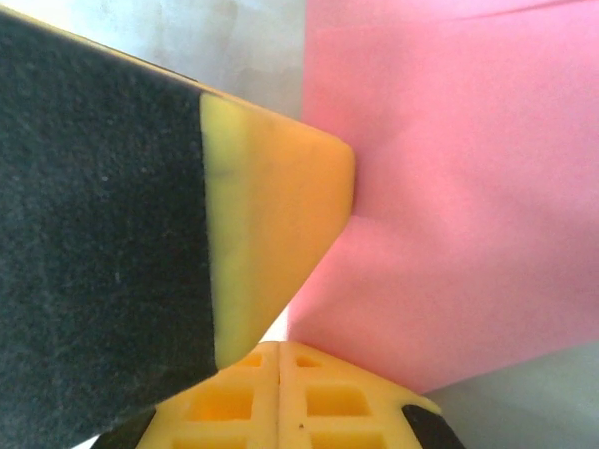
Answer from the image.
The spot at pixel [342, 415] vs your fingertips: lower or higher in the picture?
Lower.

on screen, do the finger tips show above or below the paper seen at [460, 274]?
Below.

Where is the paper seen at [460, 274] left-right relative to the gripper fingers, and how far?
Right by 1.2 inches.

